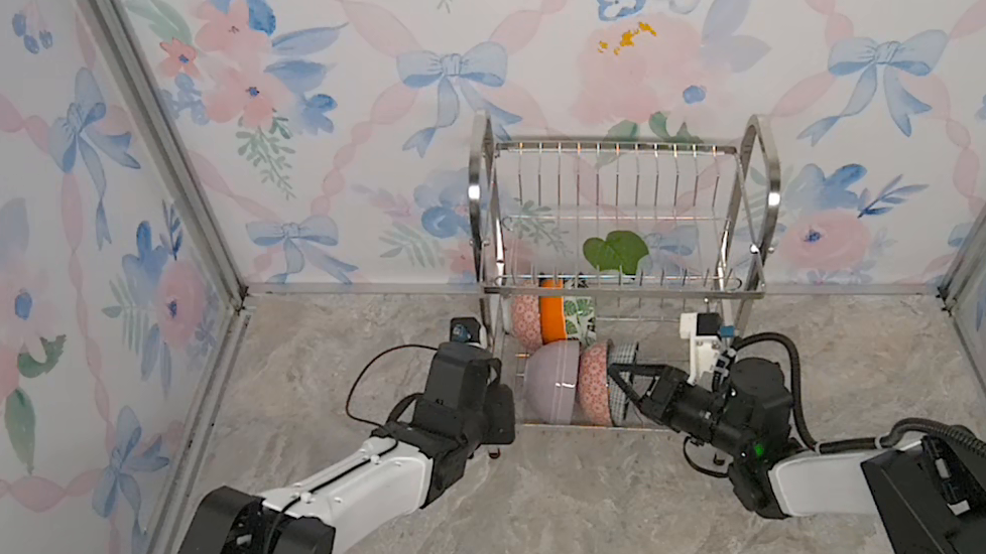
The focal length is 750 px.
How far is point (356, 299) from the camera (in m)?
1.217
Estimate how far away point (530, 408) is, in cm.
98.0
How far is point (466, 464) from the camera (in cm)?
73.7
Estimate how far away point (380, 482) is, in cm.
60.0
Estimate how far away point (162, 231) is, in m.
1.067
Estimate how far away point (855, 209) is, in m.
1.154
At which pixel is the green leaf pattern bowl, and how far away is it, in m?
(582, 315), 1.117 m
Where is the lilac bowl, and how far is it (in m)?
(552, 374), 0.942 m
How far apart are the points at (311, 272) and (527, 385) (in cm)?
50.0
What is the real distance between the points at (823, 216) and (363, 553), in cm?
83.3
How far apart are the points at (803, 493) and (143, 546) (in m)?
0.838
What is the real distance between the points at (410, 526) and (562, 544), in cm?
19.6
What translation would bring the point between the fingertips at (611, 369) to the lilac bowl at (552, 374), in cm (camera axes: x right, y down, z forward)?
-7.3, 0.6, 0.1
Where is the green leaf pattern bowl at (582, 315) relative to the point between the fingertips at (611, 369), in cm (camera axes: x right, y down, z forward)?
-2.9, -7.9, 17.6
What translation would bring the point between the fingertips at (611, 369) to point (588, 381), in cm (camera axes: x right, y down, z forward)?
-2.9, 1.5, 0.3
